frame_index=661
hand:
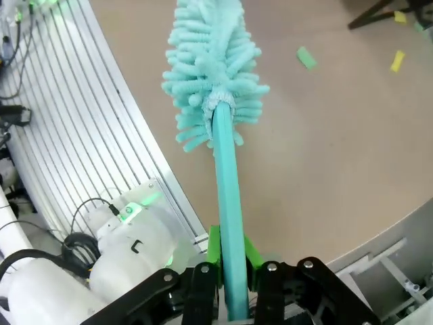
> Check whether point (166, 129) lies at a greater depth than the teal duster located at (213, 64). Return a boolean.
True
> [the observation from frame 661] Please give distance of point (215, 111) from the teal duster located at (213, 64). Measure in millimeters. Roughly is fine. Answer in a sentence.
distance from point (215, 111) to the teal duster located at (213, 64) is roughly 32 mm
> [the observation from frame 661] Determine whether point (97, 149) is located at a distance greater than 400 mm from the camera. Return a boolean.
True
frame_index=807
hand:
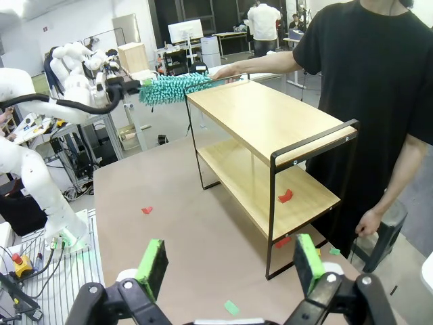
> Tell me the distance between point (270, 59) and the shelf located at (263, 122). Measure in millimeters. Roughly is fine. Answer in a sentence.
The distance of point (270, 59) from the shelf located at (263, 122) is about 506 mm.
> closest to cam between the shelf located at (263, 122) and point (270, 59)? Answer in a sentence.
Between the shelf located at (263, 122) and point (270, 59), the one more in the foreground is the shelf located at (263, 122).
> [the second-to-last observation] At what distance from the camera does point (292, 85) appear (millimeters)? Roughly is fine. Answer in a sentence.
The camera's distance to point (292, 85) comes out to 369 mm.
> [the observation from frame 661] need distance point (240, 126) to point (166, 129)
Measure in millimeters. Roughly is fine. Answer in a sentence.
The distance from point (240, 126) to point (166, 129) is 121 mm.
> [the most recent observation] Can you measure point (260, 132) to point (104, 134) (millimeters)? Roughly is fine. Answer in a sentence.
A string stretched from point (260, 132) to point (104, 134) would measure 2857 mm.
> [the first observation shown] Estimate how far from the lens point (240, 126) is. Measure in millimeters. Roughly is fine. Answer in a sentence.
The camera depth at point (240, 126) is 389 mm.
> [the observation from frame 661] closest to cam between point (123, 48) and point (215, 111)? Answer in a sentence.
Of point (123, 48) and point (215, 111), nearest the camera position is point (215, 111).
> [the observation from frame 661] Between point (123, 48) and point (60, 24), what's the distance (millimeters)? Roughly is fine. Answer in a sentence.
The estimated distance from point (60, 24) to point (123, 48) is 332 mm.
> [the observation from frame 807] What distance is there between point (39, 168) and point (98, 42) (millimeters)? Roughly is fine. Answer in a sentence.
The Euclidean distance from point (39, 168) to point (98, 42) measures 5766 mm.
